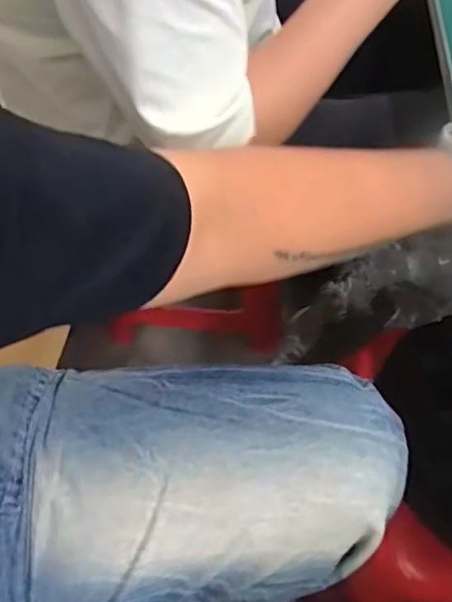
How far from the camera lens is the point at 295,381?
42.9 centimetres

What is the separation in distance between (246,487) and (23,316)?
0.694 ft

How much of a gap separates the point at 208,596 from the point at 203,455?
0.11m

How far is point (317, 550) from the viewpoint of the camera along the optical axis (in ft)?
1.31

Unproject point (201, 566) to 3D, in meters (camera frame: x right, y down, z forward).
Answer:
(-0.015, 0.183, 0.412)

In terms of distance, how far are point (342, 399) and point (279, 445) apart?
61mm

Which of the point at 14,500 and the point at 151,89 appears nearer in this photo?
the point at 151,89

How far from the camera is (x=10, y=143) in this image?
22.5 cm

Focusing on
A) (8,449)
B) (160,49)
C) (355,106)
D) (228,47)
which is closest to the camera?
(160,49)

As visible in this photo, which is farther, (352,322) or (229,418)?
(352,322)

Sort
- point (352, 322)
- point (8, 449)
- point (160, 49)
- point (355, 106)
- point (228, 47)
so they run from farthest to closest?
1. point (352, 322)
2. point (355, 106)
3. point (8, 449)
4. point (228, 47)
5. point (160, 49)

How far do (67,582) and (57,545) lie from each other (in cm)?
2.9

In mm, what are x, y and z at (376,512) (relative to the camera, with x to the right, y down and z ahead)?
(107, 146, 399)

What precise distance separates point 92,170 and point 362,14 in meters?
0.30

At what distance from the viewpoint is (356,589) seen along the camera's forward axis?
2.124 ft

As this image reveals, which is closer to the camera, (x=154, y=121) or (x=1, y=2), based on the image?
(x=154, y=121)

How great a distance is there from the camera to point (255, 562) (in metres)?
0.41

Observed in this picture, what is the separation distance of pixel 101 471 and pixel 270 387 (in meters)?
0.13

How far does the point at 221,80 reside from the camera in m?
0.39

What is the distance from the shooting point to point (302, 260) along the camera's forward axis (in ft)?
1.24

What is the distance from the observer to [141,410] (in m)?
0.43

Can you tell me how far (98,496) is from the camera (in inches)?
15.94

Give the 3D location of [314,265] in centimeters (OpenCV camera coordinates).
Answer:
(6.5, -2.7, 39.1)
